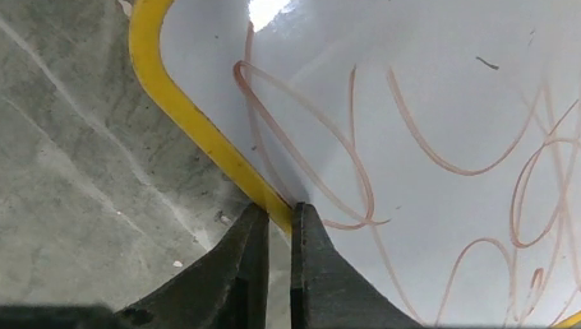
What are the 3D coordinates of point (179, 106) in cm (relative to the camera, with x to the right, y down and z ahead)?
(-2.4, -1.3, 12.1)

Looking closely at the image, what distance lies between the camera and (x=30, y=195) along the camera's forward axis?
131 mm

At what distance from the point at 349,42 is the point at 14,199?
86 millimetres

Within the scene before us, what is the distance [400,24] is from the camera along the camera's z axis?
125 millimetres

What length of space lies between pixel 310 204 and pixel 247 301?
5.8 cm

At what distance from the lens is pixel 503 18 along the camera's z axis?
0.13m

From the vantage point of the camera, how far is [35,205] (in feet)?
0.44

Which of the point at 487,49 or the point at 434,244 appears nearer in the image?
the point at 487,49

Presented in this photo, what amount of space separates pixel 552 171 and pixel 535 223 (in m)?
0.02

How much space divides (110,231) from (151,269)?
1.9cm

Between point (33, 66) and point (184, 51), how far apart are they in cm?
3.1

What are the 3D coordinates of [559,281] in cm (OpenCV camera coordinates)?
(10.2, 4.4, 20.7)

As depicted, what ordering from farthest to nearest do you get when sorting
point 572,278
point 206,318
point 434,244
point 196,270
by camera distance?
point 572,278, point 434,244, point 196,270, point 206,318

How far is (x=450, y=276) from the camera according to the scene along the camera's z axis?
0.613ft

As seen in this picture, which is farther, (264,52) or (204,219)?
(204,219)

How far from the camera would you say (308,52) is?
0.404 ft

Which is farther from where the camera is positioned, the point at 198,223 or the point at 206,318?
the point at 198,223

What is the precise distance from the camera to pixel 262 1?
0.11 m

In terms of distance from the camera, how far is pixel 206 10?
111mm

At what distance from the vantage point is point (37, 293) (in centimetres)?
15.1

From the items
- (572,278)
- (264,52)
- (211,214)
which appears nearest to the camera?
(264,52)

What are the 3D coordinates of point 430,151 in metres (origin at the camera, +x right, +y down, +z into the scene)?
(0.039, -0.004, 0.150)
